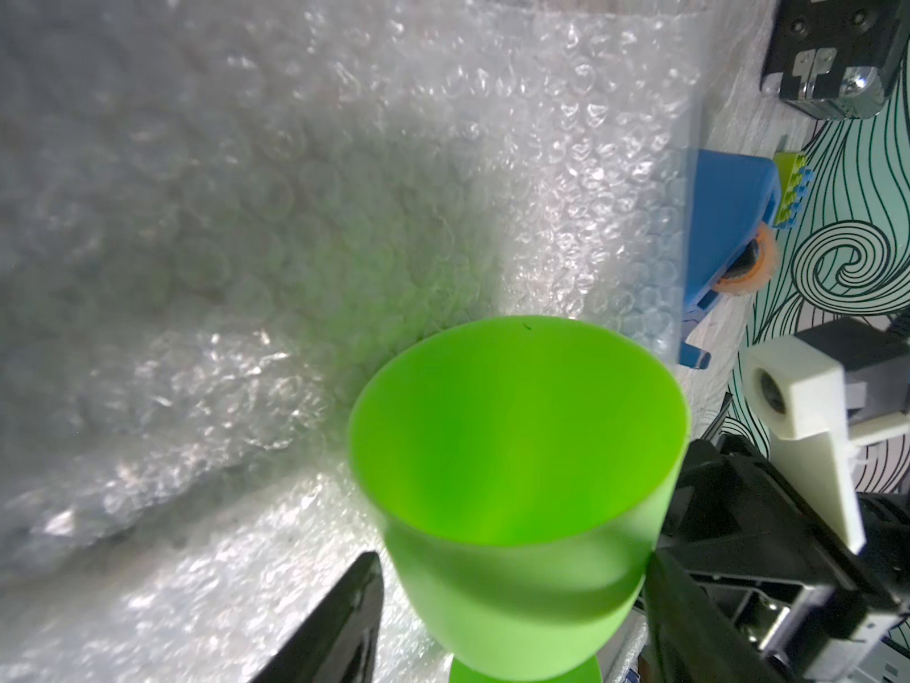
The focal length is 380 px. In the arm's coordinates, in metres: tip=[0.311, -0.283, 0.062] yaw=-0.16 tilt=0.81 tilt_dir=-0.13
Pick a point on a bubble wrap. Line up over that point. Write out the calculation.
Bubble wrap: at (271, 186)
Where the gripper would land: (509, 564)
Gap right in the image ≈ -0.018 m
Gap up in the image ≈ 0.081 m
Image right, in the arm's axes = (cos(yaw), sin(yaw)) = (cos(-0.16), sin(-0.16)) = (0.987, -0.159)
Image up, in the arm's axes = (-sin(yaw), cos(yaw)) = (0.159, 0.987)
Move = gap right * image right + gap up * image up = -0.018 * (0.987, -0.159) + 0.081 * (0.159, 0.987) = (-0.005, 0.083) m
New position = tip + move = (0.311, -0.283) + (-0.005, 0.083) = (0.306, -0.200) m
Distance to move = sqrt((-0.005)^2 + 0.083^2) = 0.083 m
Lined up to begin with (within 0.02 m)? 0.083 >= 0.02, so no
